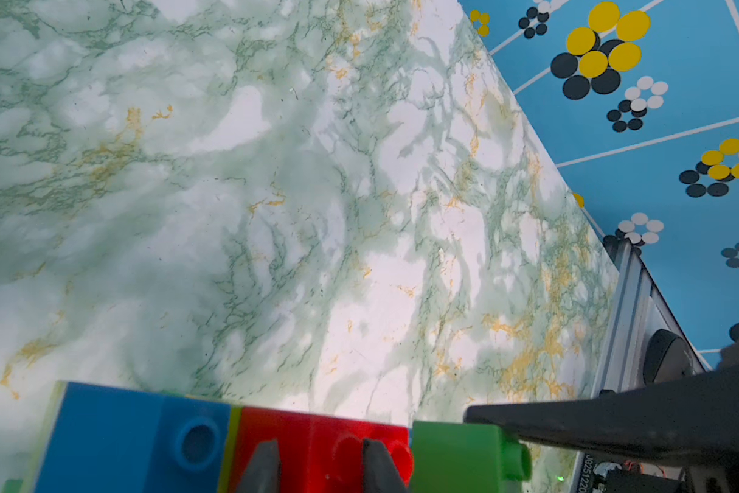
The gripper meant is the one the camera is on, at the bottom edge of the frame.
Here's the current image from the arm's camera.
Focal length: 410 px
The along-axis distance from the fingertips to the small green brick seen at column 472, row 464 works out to 1.4 cm.
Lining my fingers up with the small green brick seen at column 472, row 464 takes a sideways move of 4.6 cm to the right.
